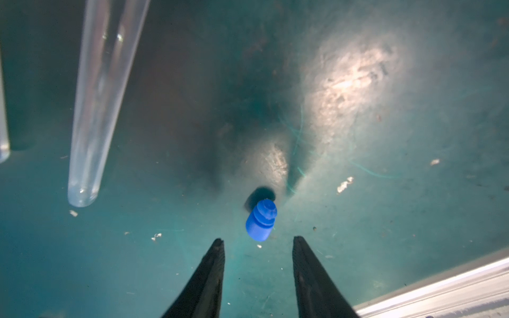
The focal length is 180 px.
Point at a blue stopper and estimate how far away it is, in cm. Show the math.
Location: (260, 221)
Opposite edges: (252, 238), (271, 200)
Apparent span = √((271 - 252)² + (238 - 200)²) = 42 px
Real span ≈ 2.3 cm
Distance from the camera = focal length × real span / apparent span = 180 × 2.3 / 42 = 9.9 cm
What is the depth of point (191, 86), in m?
0.079
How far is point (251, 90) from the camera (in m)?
0.078
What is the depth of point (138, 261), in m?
0.162
